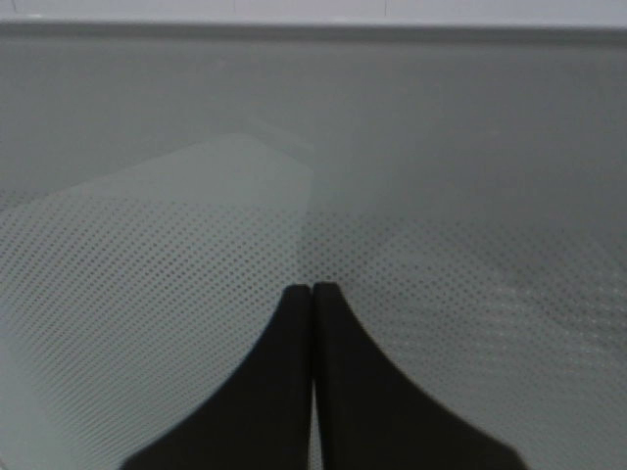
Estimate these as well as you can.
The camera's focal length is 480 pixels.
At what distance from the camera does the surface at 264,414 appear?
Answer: ~2.7 inches
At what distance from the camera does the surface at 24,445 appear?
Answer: ~9.8 inches
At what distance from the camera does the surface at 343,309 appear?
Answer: ~4.0 inches
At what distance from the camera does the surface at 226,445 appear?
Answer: ~2.4 inches
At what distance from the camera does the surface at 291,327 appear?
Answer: ~3.7 inches
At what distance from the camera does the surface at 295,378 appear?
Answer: ~3.1 inches
